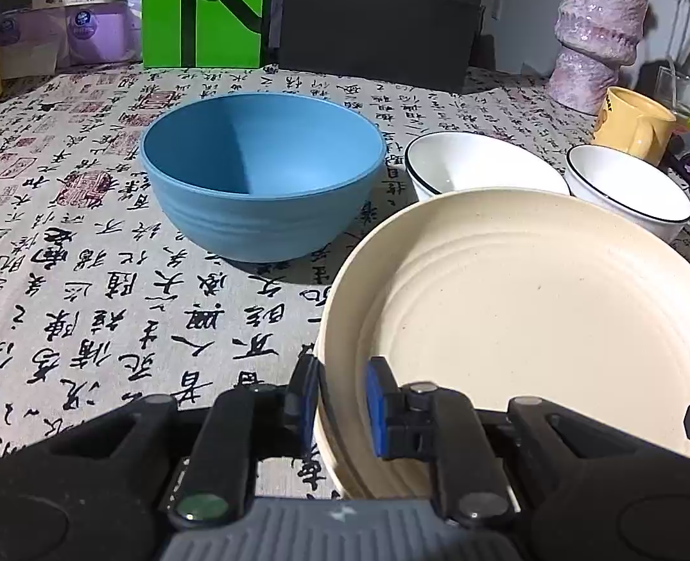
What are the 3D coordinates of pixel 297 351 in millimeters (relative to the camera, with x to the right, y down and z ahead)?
(-26, 39, 260)

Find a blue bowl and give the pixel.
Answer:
(262, 187)

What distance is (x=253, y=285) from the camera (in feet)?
0.97

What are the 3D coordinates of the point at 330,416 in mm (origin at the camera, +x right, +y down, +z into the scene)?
(-5, 43, 148)

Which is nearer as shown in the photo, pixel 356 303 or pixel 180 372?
pixel 356 303

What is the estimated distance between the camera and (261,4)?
57.2 centimetres

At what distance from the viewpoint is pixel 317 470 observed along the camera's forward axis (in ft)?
0.68

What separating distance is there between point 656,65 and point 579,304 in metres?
1.05

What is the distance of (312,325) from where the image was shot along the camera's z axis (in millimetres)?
275

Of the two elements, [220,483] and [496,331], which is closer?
[220,483]

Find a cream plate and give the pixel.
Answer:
(538, 310)

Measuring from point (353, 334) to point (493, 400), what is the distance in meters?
0.07

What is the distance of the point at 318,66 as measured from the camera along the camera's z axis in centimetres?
62.7

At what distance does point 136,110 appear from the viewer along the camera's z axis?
1.609ft

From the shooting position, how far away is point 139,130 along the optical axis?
17.67 inches

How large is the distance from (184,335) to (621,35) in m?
0.71

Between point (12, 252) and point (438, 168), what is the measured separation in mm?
331

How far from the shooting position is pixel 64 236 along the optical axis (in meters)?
0.31

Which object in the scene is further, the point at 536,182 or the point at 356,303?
the point at 536,182
